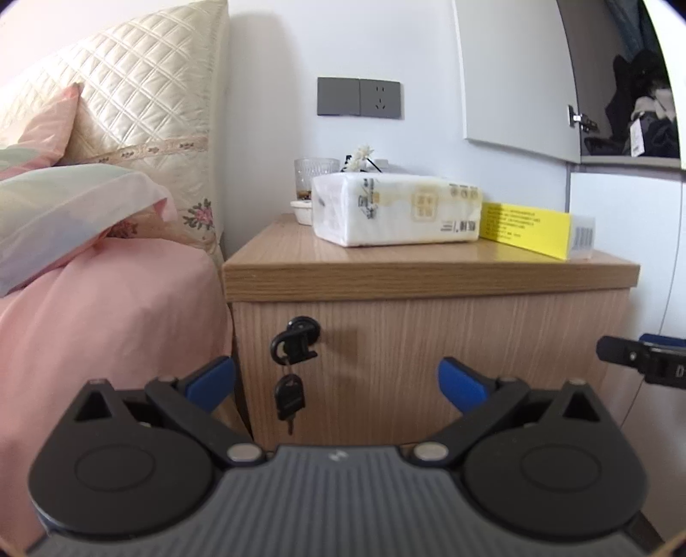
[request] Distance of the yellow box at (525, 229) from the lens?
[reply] 24.9 cm
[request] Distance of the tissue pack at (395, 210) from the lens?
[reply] 22.8 cm
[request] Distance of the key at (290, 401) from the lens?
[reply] 19.7 cm
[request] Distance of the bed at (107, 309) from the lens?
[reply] 20.7 cm
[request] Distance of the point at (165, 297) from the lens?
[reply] 28.8 cm
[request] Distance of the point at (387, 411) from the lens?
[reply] 23.6 cm
